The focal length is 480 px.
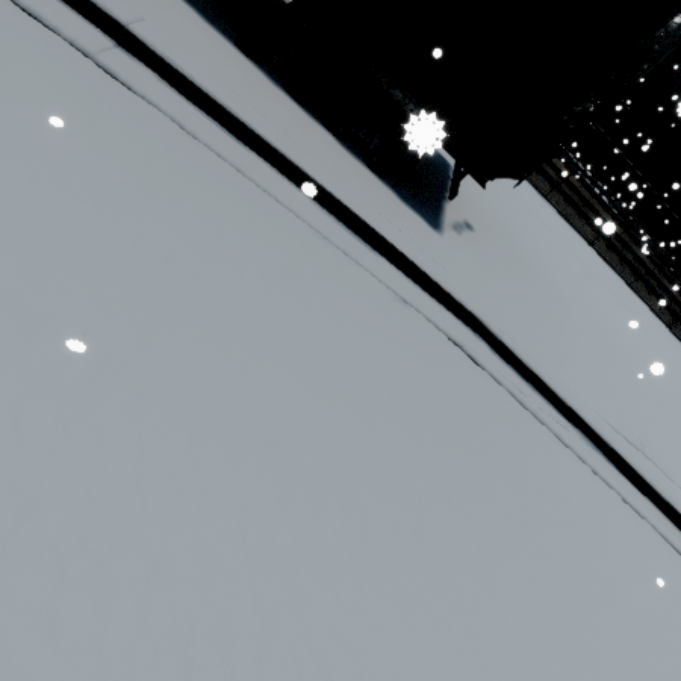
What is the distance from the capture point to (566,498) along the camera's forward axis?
5.16 meters

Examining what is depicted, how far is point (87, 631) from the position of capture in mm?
2267

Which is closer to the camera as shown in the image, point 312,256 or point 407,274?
point 312,256

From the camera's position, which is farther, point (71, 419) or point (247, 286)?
point (247, 286)

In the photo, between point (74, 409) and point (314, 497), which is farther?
point (314, 497)

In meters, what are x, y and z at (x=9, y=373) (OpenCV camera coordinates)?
(-1.61, 0.15, 2.62)

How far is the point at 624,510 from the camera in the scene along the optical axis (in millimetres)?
5826

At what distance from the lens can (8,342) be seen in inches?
106

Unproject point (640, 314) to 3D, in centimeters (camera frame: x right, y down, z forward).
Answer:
(828, -74, 1240)

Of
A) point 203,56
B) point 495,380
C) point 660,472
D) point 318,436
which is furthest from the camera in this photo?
point 660,472

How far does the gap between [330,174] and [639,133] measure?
21.9 meters

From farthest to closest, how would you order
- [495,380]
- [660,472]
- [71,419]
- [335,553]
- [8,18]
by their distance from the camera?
[660,472]
[495,380]
[8,18]
[335,553]
[71,419]

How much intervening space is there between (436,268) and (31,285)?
12.8 ft

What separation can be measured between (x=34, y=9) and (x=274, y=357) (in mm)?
3453

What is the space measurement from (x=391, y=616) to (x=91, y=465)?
6.52 feet

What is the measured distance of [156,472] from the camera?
2.78 m

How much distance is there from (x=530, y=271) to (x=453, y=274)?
2.73 metres

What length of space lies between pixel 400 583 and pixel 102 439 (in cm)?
207

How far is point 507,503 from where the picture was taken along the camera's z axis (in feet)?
14.7

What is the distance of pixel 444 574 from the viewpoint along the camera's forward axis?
357 centimetres

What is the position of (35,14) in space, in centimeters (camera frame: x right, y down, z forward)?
(-244, -265, 407)

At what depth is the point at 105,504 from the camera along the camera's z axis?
2555mm

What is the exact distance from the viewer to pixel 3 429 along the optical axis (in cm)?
247
